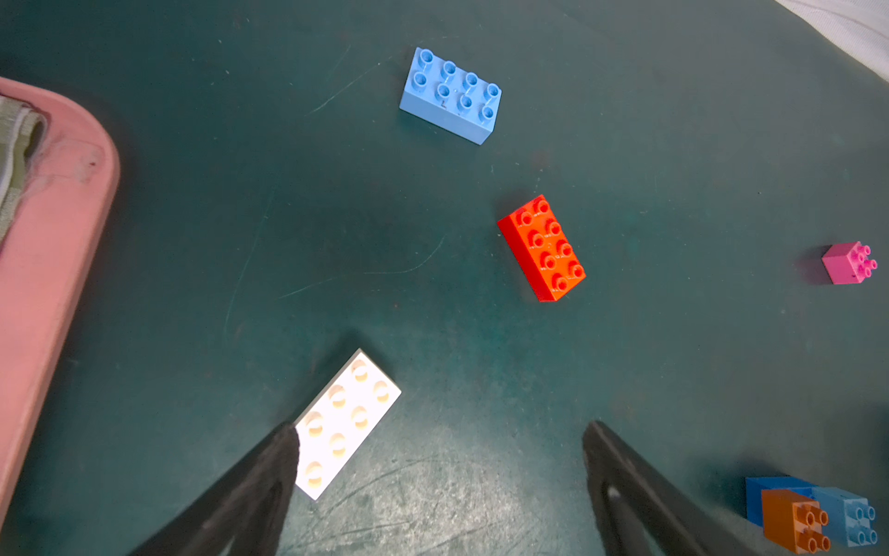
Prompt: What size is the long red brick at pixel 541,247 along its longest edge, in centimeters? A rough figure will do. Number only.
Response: 6

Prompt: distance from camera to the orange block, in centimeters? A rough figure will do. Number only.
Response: 22

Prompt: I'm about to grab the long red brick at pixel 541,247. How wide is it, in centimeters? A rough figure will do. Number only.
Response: 4

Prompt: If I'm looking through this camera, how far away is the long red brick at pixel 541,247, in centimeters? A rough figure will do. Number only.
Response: 21

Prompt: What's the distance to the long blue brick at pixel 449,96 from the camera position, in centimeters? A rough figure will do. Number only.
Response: 20

